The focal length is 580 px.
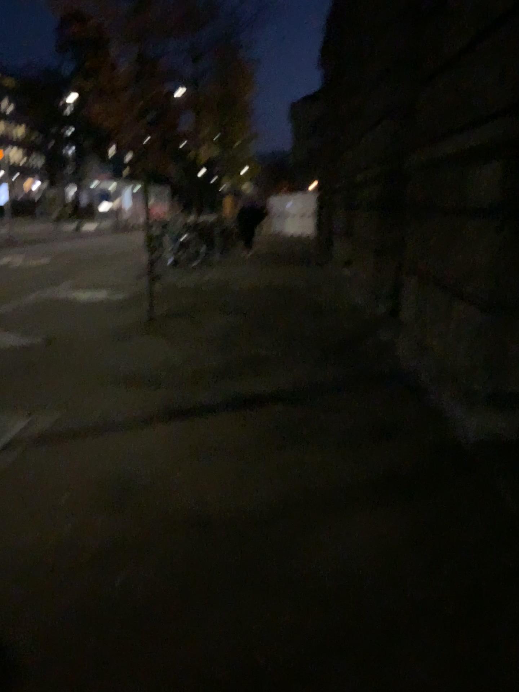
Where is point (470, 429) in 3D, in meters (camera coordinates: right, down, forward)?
(1.25, 0.54, 3.42)

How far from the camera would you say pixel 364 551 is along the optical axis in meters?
2.28

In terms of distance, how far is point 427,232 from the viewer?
14.9 ft

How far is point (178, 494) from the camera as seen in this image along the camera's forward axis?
2.70 meters

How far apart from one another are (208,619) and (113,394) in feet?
8.08

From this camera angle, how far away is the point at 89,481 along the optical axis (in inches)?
111

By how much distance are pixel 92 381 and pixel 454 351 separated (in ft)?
8.69

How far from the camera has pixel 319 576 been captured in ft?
6.98

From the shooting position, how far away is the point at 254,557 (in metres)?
2.23

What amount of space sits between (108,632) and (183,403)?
2204mm

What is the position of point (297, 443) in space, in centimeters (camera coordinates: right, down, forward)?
(22, 60, 332)

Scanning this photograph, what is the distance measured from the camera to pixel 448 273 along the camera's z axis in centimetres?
390

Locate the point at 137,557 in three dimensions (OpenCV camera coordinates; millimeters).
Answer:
(-461, 836, 2217)

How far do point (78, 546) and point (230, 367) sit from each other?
8.62ft

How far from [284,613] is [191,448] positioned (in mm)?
1407

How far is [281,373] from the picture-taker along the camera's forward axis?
4668 mm

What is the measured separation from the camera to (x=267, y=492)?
2742 millimetres
